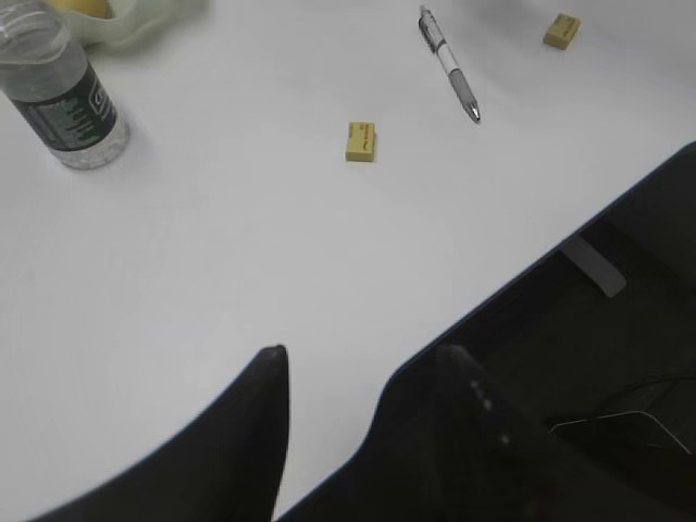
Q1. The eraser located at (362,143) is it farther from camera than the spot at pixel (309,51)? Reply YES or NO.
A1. NO

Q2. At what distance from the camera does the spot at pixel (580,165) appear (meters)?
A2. 0.41

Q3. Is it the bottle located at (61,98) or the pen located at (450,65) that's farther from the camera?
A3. pen

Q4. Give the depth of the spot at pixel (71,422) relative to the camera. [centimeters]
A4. 33

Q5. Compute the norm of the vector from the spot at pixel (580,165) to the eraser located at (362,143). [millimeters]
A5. 168

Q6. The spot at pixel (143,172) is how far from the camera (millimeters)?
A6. 422

